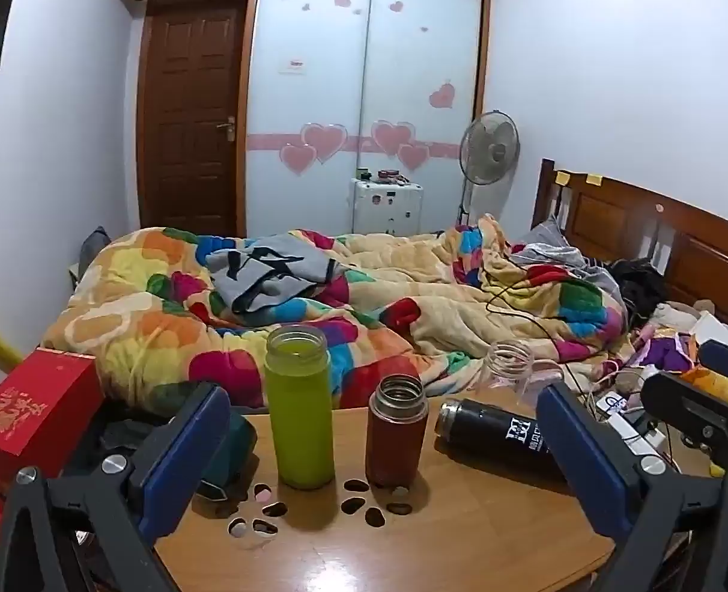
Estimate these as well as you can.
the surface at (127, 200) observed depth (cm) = 243
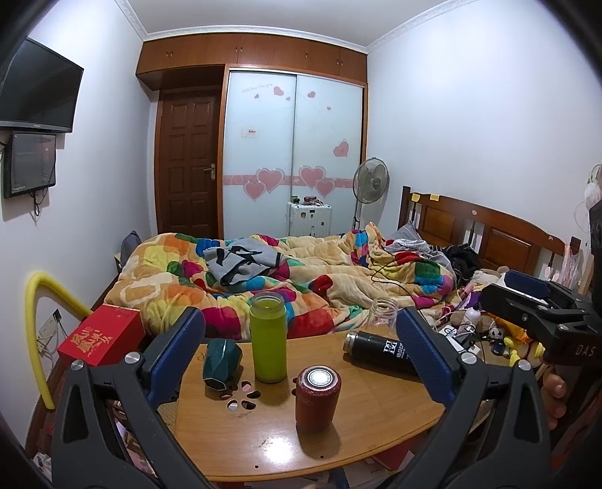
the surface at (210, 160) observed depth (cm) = 256
